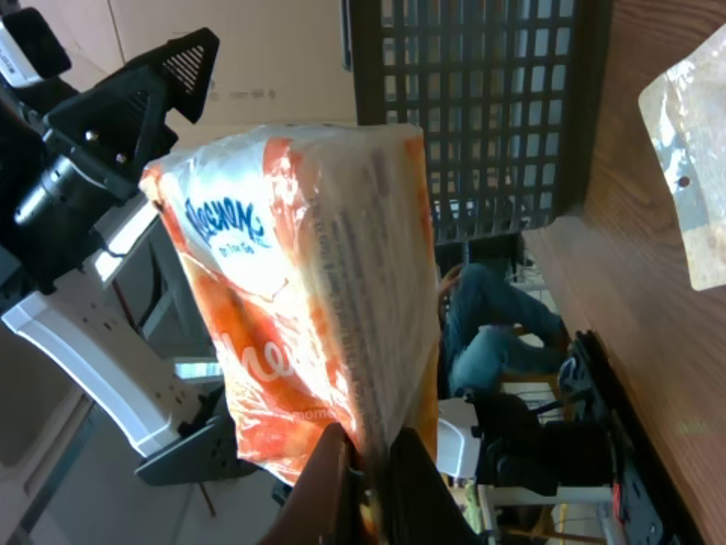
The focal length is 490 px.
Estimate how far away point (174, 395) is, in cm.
47.5
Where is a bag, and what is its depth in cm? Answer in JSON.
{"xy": [294, 203], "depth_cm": 7.0}
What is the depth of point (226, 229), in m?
0.083
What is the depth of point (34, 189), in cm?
38.7
